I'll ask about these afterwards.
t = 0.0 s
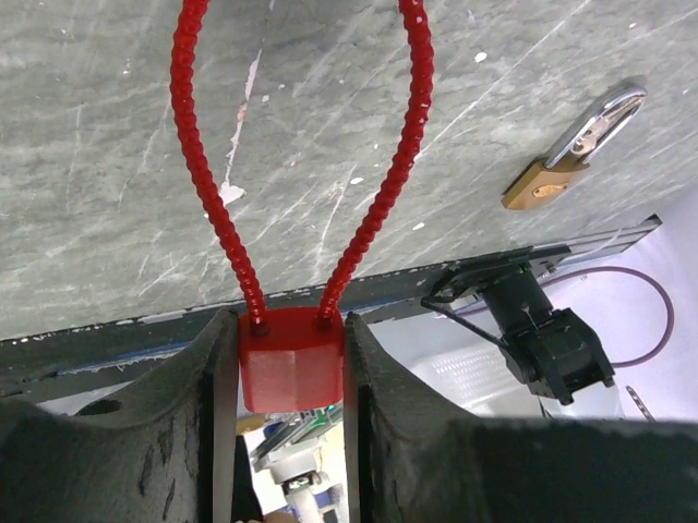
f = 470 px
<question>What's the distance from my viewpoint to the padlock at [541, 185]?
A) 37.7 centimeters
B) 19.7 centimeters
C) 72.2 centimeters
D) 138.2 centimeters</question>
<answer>A) 37.7 centimeters</answer>
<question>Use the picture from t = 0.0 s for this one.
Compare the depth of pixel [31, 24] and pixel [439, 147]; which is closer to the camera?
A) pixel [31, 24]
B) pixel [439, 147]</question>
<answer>A) pixel [31, 24]</answer>
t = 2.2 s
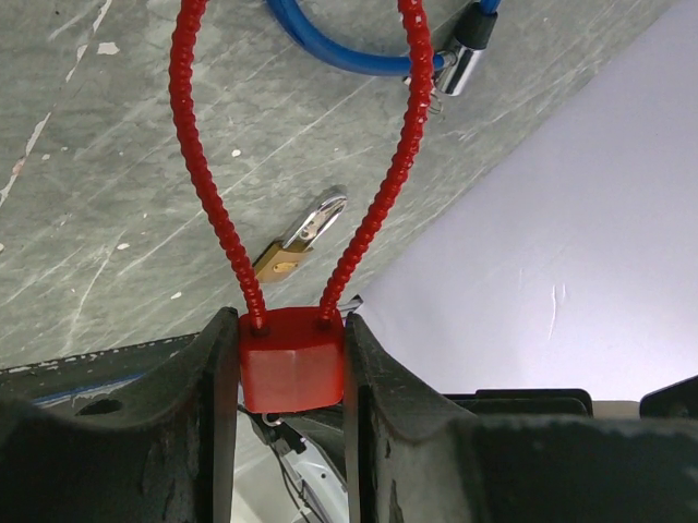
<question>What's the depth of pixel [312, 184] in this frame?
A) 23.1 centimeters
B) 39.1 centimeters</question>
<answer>B) 39.1 centimeters</answer>
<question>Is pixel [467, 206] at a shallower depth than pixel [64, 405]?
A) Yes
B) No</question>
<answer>B) No</answer>
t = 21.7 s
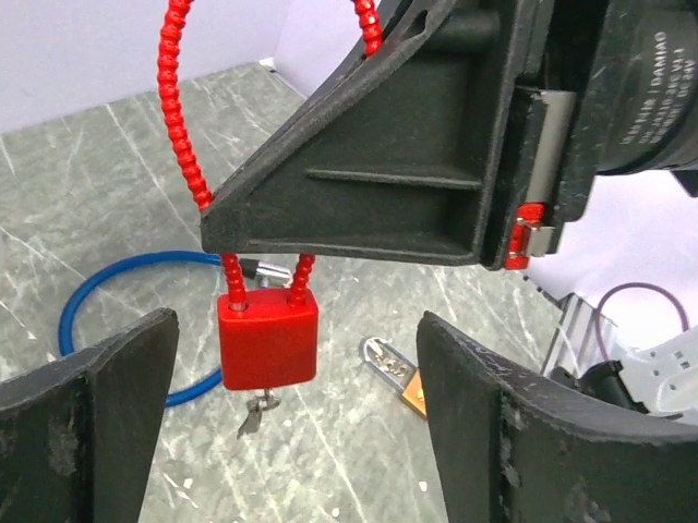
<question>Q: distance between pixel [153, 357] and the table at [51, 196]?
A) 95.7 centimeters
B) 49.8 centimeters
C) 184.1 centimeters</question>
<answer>B) 49.8 centimeters</answer>
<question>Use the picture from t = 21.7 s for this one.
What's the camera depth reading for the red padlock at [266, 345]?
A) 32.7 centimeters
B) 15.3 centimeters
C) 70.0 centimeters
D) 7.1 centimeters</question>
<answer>B) 15.3 centimeters</answer>
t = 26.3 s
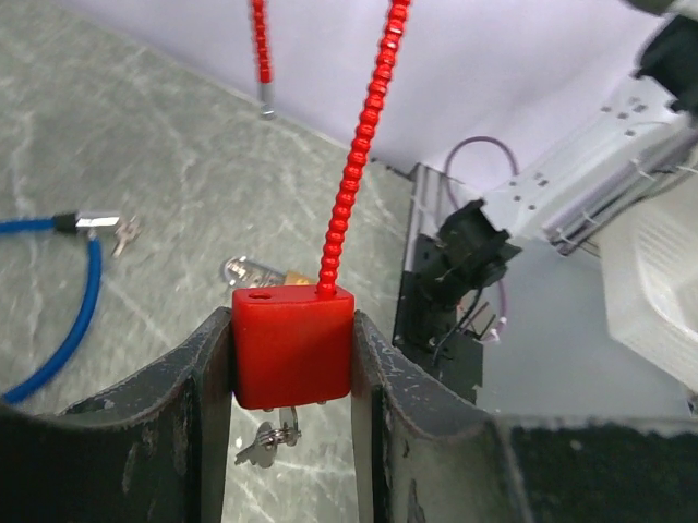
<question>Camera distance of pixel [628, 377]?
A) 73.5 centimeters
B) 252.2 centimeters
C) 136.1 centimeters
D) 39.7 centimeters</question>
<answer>A) 73.5 centimeters</answer>
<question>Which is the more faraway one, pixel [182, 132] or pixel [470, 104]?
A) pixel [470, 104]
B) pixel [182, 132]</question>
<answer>A) pixel [470, 104]</answer>
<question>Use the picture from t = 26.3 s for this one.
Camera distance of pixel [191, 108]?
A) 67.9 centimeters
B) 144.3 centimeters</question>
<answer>A) 67.9 centimeters</answer>
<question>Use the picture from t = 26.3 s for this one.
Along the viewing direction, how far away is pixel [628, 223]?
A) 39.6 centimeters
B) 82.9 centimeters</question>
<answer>B) 82.9 centimeters</answer>
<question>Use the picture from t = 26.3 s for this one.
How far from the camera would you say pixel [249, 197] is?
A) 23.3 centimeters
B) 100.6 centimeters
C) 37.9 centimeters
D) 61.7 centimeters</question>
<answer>D) 61.7 centimeters</answer>
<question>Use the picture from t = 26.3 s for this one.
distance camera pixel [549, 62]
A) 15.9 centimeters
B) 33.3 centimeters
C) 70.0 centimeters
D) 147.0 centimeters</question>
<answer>C) 70.0 centimeters</answer>
